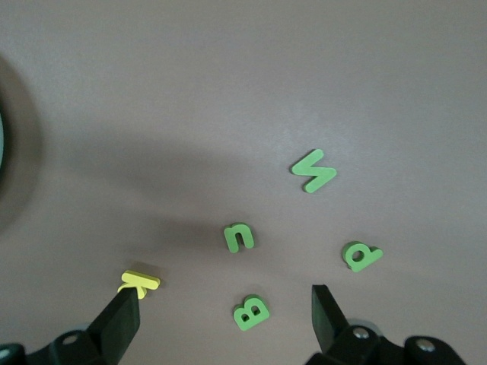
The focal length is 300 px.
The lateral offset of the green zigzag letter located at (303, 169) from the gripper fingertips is six centimetres to the right.
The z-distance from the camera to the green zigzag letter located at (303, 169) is twenty-six centimetres.
